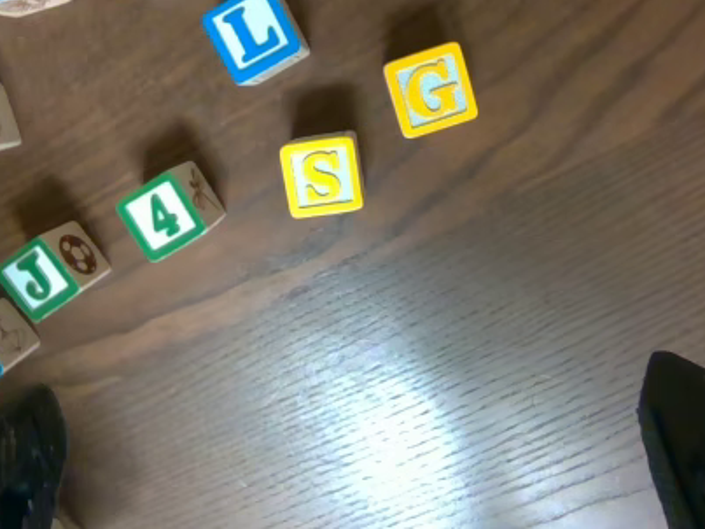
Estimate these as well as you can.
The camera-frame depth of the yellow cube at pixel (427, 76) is 21.6 centimetres.
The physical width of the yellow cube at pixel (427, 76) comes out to 3.0 centimetres.
